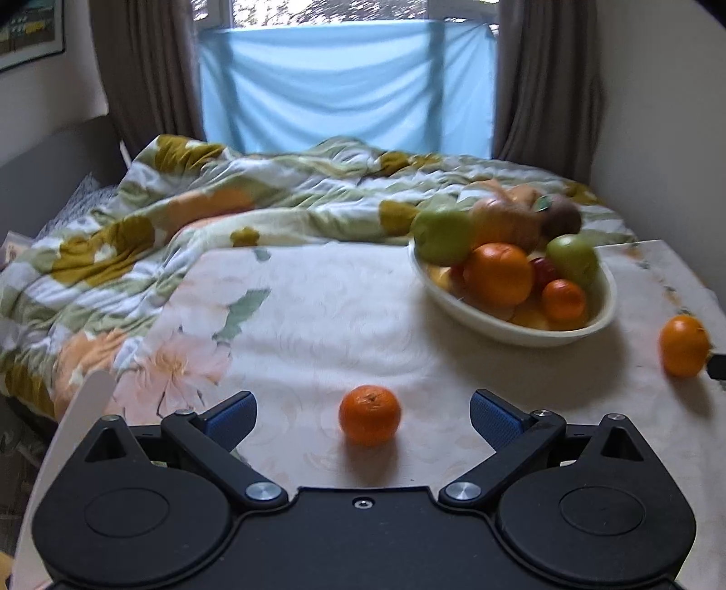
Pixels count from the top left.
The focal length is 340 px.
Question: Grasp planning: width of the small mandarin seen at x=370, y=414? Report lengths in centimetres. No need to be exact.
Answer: 3 centimetres

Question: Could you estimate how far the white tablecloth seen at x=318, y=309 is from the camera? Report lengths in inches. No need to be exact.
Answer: 11 inches

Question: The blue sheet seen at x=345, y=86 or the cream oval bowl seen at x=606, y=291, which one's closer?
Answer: The cream oval bowl

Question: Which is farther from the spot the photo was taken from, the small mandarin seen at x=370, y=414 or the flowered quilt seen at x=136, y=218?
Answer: The flowered quilt

